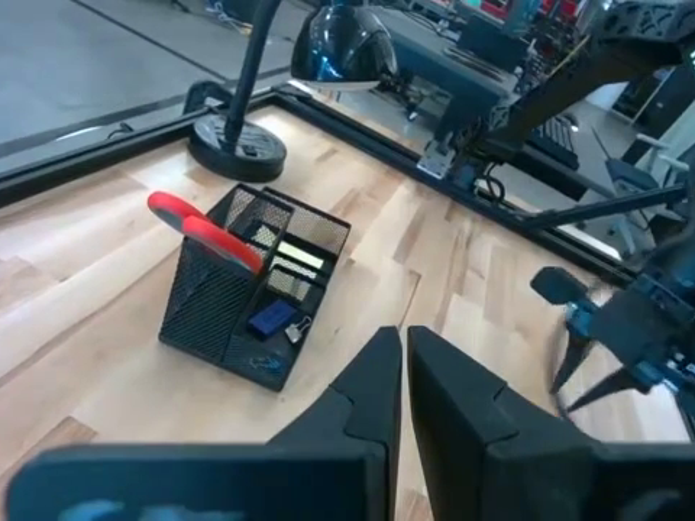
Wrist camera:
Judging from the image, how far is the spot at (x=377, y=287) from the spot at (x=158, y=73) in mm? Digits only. 2635
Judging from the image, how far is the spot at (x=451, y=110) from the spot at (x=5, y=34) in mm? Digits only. 2516
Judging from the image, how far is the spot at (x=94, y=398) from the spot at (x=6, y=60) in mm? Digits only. 2611
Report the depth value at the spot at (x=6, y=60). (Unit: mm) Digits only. 2223
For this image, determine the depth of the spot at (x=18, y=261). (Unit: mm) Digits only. 356
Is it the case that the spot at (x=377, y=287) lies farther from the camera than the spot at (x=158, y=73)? no
